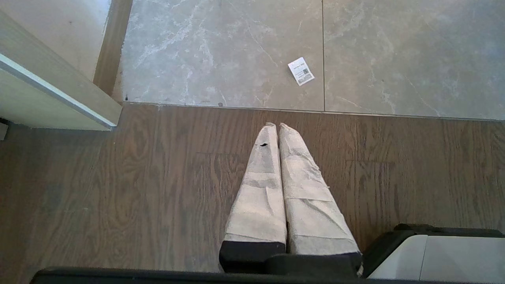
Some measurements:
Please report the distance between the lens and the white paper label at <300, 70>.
Its depth is about 732 millimetres.
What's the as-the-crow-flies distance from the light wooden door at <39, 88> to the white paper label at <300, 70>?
They're about 602 millimetres apart.
